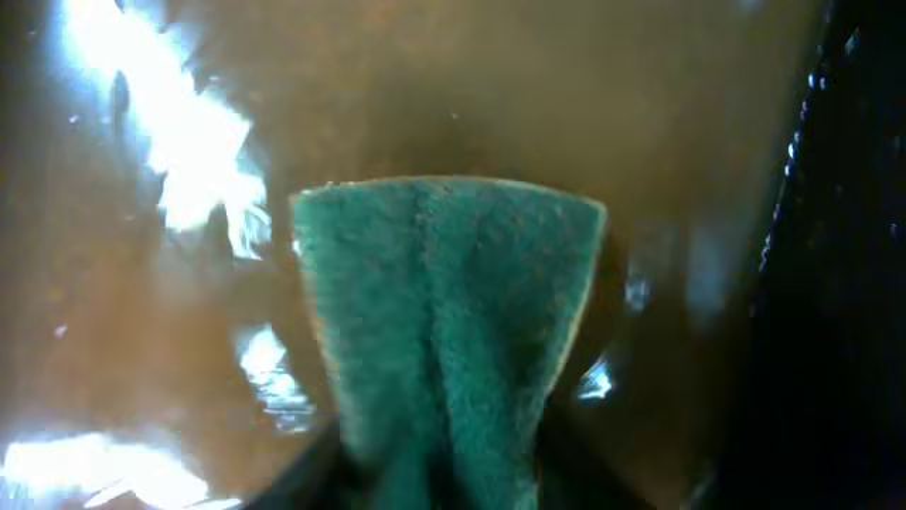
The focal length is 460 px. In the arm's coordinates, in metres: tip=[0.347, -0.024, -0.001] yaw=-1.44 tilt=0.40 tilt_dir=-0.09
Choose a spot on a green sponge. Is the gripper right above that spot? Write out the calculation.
Green sponge: at (446, 312)
Where the gripper would land: (450, 419)
Offset right in the picture ≈ -0.002 m
Offset up in the picture ≈ 0.023 m
Picture right, in the arm's axes = (cos(yaw), sin(yaw)) = (cos(-1.44), sin(-1.44)) = (0.130, -0.991)
Picture up, in the arm's axes = (-sin(yaw), cos(yaw)) = (0.991, 0.130)
Move = offset right · picture right + offset up · picture up = -0.002 · (0.130, -0.991) + 0.023 · (0.991, 0.130) = (0.023, 0.005) m
New position = tip + move = (0.347, -0.024) + (0.023, 0.005) = (0.370, -0.019) m
Distance to move = √(0.023² + 0.005²) = 0.024 m
Lined up (within 0.02 m)? 0.024 ≥ 0.02, so no
